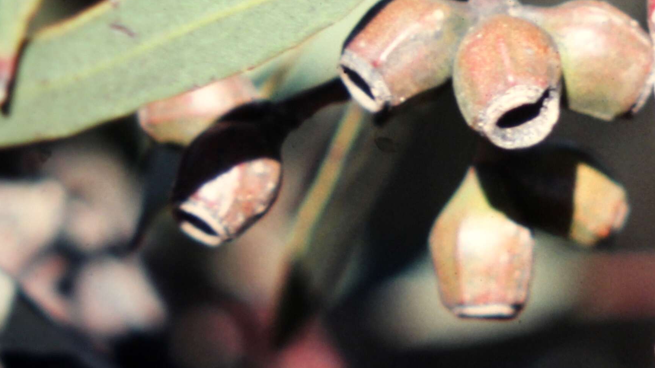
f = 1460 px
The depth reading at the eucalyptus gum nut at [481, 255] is 106 mm.
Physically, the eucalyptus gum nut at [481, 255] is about 11 mm in length.
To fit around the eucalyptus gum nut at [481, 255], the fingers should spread 7 mm.
